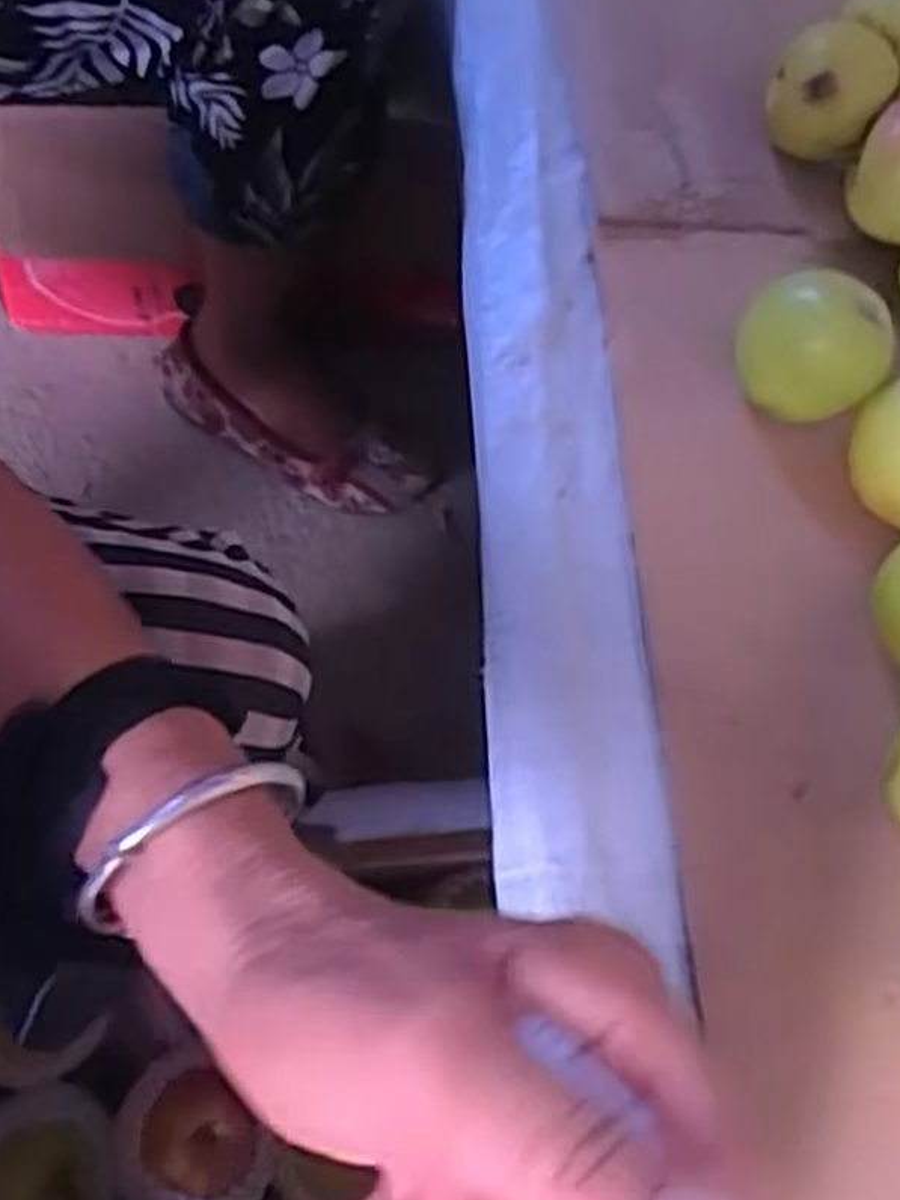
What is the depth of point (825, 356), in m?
0.46
